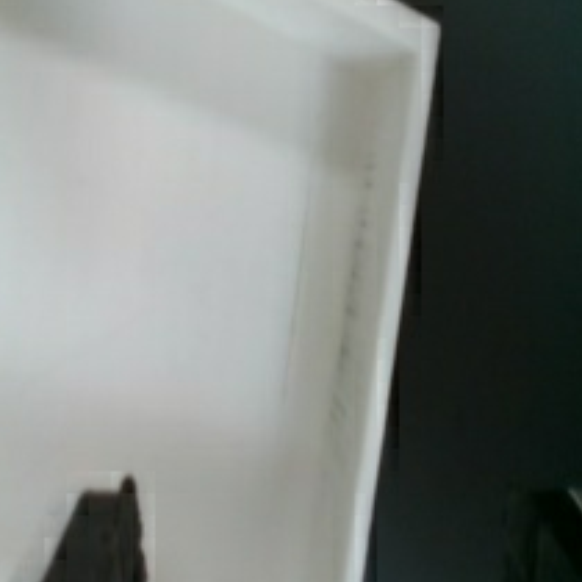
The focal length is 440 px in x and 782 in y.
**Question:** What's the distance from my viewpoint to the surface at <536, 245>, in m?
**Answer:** 0.237 metres

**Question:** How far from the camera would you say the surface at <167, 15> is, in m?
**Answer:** 0.164 metres

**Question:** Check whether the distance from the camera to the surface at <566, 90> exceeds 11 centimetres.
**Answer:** yes

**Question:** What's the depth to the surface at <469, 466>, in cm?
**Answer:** 23.9 centimetres

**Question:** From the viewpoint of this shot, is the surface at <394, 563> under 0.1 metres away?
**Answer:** no

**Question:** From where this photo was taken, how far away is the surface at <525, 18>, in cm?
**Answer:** 22.6 centimetres

